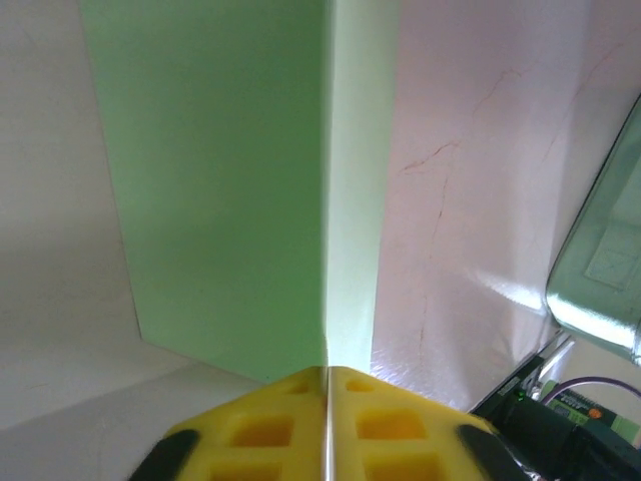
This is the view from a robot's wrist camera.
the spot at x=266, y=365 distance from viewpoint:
11.9 centimeters
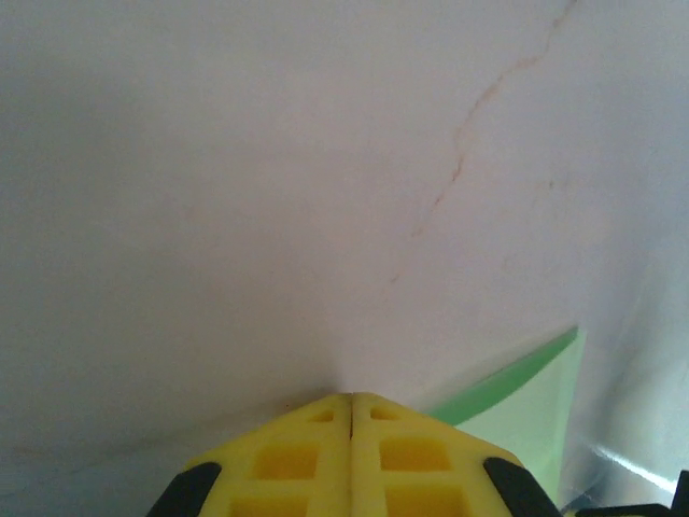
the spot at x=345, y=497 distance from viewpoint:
5.6 centimeters
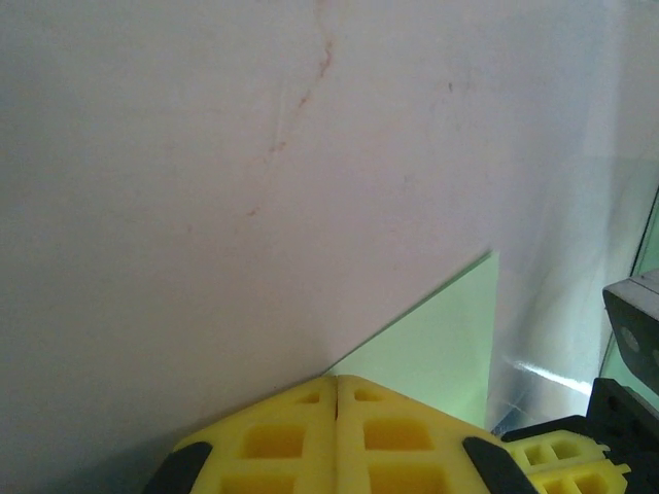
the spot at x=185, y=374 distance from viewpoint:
6.6 centimeters
